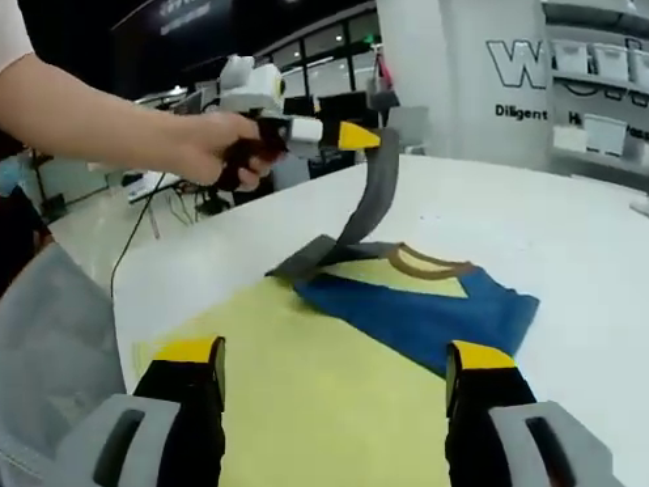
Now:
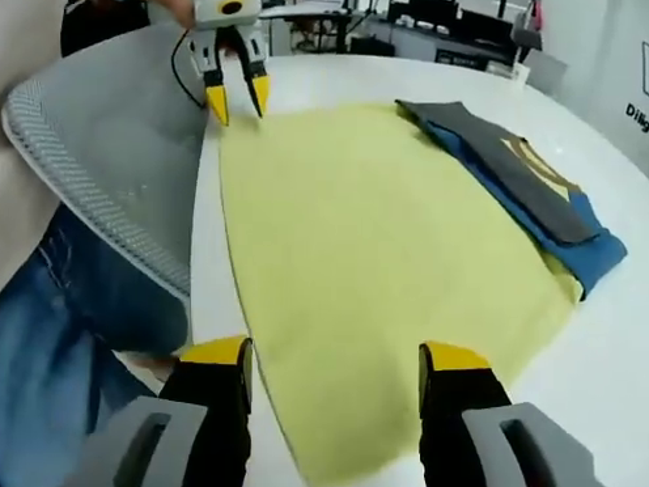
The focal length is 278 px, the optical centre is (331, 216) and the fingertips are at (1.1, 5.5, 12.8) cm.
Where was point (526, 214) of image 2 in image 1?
[421, 344]
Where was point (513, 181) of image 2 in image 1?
[399, 314]
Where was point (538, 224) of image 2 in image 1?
[436, 349]
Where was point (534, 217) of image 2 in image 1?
[430, 345]
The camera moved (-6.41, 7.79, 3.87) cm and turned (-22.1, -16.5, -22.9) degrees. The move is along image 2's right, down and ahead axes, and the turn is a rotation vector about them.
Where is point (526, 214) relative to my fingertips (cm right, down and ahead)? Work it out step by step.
Match in image 1: (421, 344)
Lens distortion: too large to triangulate
Estimated depth ≈ 22.6 cm
Right of the camera ≈ 19.3 cm
Down from the camera ≈ -0.3 cm
Offset = (right, down, depth) - fingertips = (19.3, -0.3, 22.6) - (1.1, 5.5, 12.8) = (18.2, -5.8, 9.8) cm
Between the fingers? no
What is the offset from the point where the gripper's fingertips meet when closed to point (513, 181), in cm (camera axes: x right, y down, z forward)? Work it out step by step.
Match in image 1: (399, 314)
Lens distortion: too large to triangulate
Estimated depth ≈ 25.3 cm
Right of the camera ≈ 19.8 cm
Down from the camera ≈ -3.9 cm
Offset = (right, down, depth) - fingertips = (19.8, -3.9, 25.3) - (1.1, 5.5, 12.8) = (18.7, -9.4, 12.5) cm
Between the fingers? no
